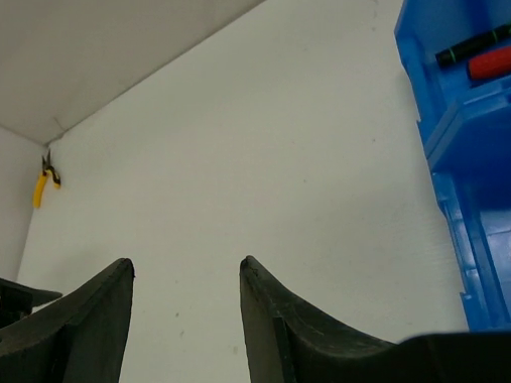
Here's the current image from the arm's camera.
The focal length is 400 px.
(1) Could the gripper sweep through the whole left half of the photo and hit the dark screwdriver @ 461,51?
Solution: No
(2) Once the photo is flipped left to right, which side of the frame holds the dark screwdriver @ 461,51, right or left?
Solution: Left
